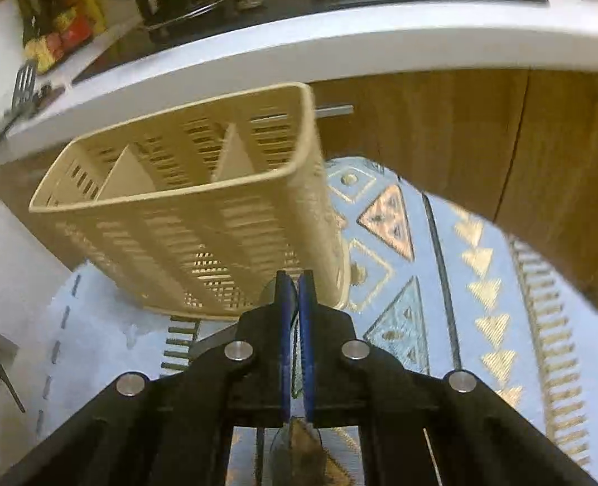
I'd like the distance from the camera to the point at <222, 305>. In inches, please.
9.5
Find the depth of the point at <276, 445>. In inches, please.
7.8
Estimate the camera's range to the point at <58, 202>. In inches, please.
7.6
